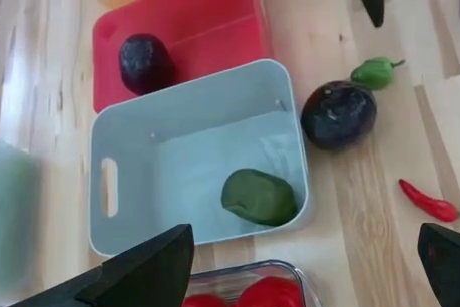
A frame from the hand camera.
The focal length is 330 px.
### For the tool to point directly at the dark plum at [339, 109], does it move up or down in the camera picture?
up

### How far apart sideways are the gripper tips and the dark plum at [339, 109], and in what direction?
right by 1.6 inches

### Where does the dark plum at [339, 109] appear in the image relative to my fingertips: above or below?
above

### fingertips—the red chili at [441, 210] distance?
8.0 inches

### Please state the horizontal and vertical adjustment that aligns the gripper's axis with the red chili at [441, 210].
right by 5.0 inches; down by 2.2 inches

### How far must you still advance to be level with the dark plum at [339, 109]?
6.8 inches

